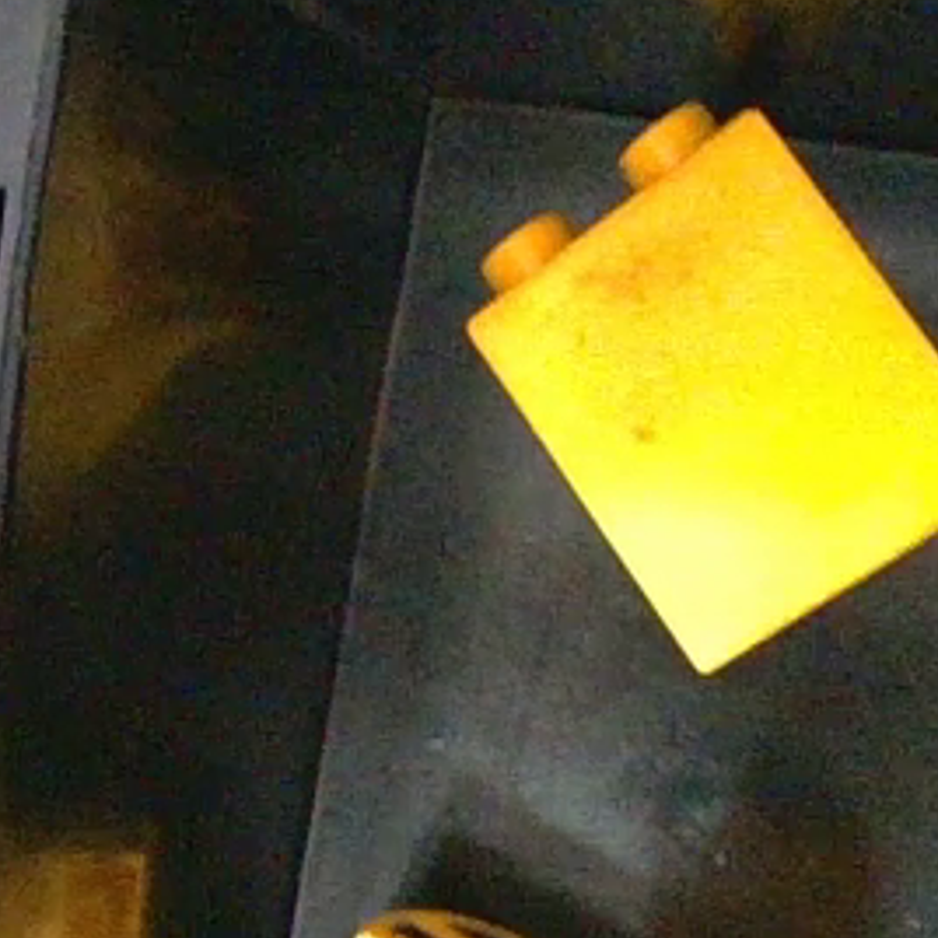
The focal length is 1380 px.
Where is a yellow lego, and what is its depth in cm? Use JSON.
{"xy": [708, 358], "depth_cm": 11.9}
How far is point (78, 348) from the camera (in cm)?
9.9
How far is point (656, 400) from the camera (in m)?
0.121
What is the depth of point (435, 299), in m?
0.159
